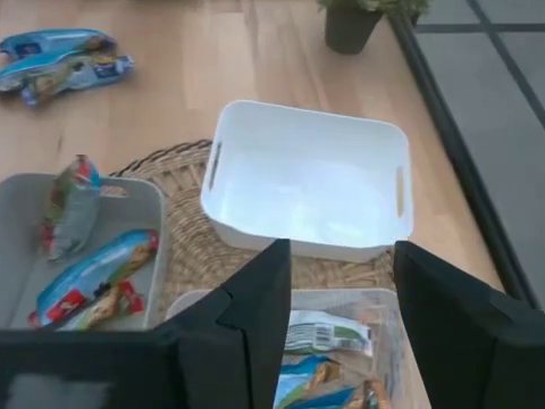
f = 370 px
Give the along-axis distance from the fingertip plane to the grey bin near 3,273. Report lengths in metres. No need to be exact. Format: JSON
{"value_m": 0.18}
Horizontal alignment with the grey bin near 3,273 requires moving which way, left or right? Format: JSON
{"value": "left"}
